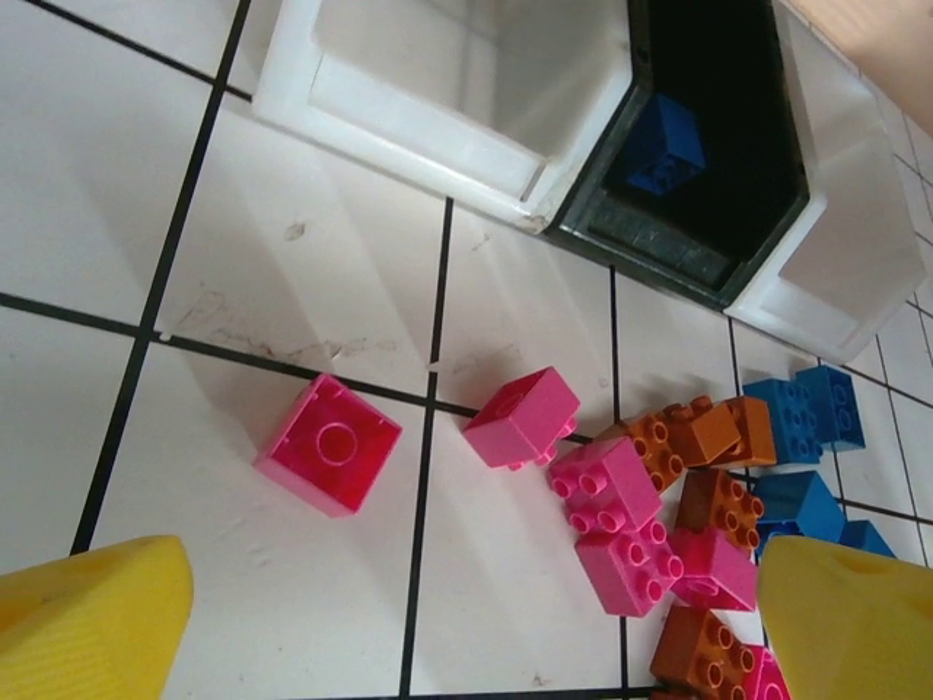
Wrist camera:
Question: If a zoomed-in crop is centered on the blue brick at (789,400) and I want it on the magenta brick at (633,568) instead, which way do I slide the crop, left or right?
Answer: left

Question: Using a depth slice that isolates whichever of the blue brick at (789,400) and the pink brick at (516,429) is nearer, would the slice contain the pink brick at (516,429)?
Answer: yes

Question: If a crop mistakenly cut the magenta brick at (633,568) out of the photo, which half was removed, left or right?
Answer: right

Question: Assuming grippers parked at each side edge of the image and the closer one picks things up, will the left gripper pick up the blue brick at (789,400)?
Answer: no

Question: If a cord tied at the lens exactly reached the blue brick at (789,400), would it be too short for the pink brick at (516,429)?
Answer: no

